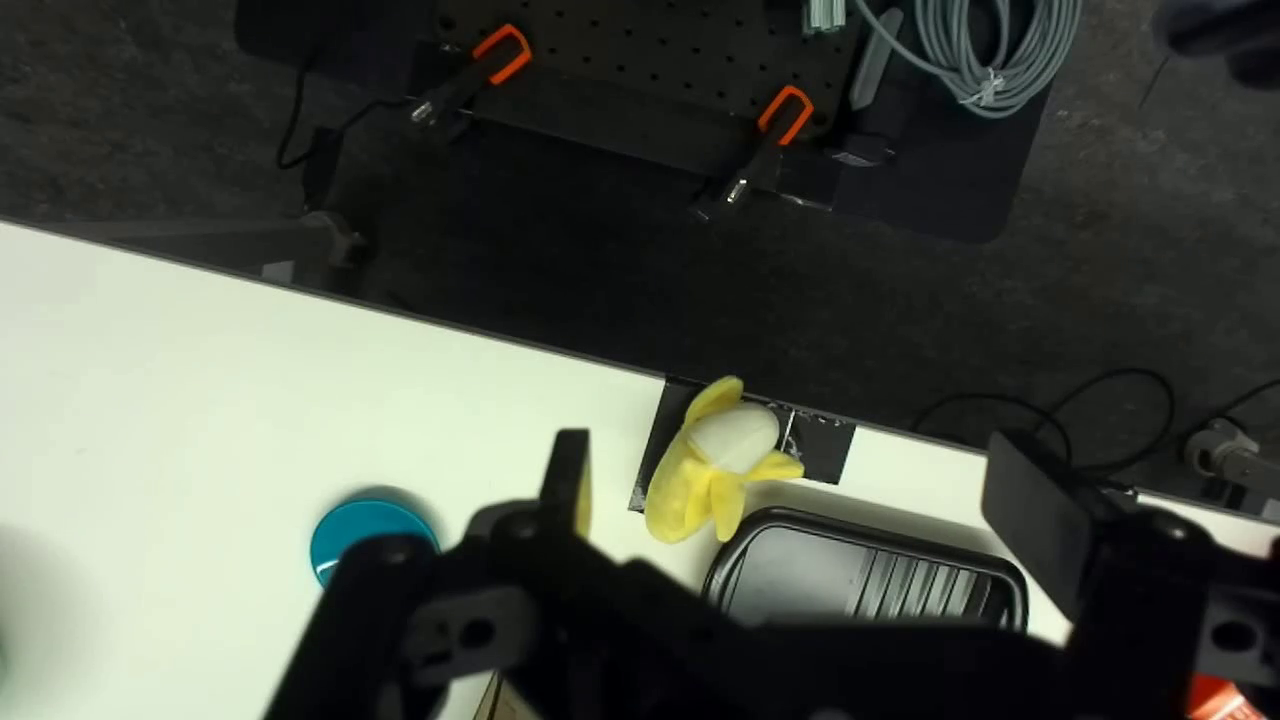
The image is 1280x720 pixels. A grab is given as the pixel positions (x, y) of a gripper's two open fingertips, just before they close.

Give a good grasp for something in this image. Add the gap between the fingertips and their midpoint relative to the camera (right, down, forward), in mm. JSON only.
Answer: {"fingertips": [[653, 441], [757, 486]], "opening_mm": 82, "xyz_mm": [46, 72, 521]}

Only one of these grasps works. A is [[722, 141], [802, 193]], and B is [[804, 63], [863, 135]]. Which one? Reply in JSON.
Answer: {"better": "A", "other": "misses"}

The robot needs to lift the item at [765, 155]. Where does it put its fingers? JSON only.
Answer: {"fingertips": [[734, 144], [795, 184]]}

